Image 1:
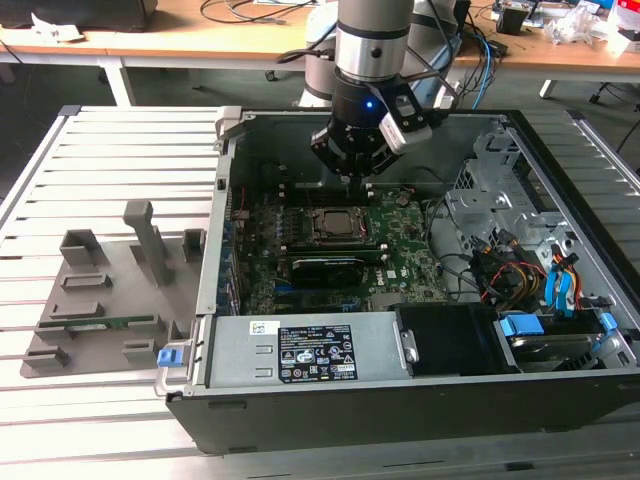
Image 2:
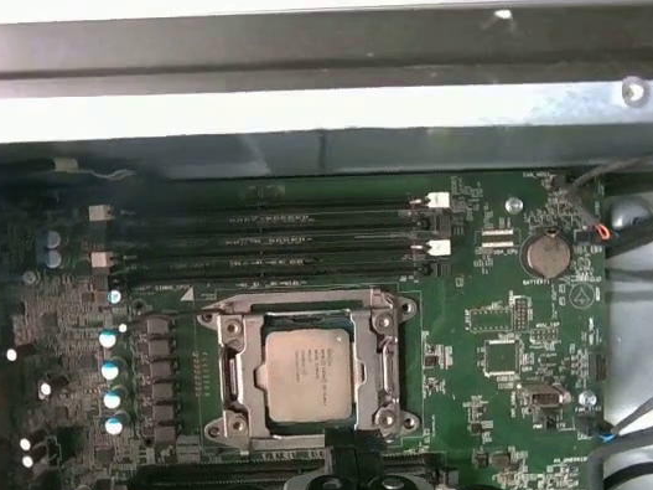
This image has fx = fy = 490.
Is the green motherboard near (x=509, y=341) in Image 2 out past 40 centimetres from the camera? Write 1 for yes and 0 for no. 0
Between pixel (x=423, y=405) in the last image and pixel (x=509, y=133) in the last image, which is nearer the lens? Pixel (x=509, y=133) in the last image
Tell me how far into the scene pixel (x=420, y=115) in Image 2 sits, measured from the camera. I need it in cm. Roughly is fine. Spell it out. Eight centimetres
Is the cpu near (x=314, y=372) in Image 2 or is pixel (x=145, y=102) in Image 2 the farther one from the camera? The cpu near (x=314, y=372) in Image 2
